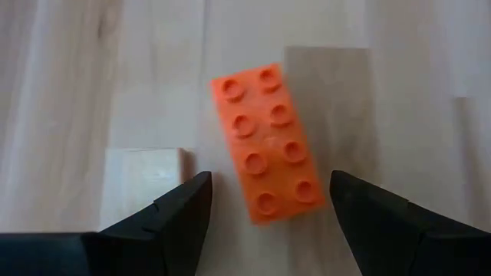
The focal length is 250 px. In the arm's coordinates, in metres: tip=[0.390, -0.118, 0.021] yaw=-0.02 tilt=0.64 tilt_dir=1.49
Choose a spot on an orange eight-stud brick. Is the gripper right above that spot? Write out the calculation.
Orange eight-stud brick: at (268, 142)
Where the gripper would land: (270, 183)
Error right in the picture ≈ -0.002 m
Error up in the picture ≈ 0.016 m
Picture right, in the arm's axes = (cos(yaw), sin(yaw)) = (cos(-0.02), sin(-0.02)) = (1.000, -0.020)
Picture up, in the arm's axes = (-sin(yaw), cos(yaw)) = (0.020, 1.000)
Move = error right * picture right + error up * picture up = -0.002 * (1.000, -0.020) + 0.016 * (0.020, 1.000) = (-0.002, 0.016) m
Target = tip + move = (0.390, -0.118) + (-0.002, 0.016) = (0.388, -0.102) m
Distance to move = sqrt((-0.002)^2 + 0.016^2) = 0.016 m
Lined up (within 0.02 m)? 0.016 < 0.02, so yes
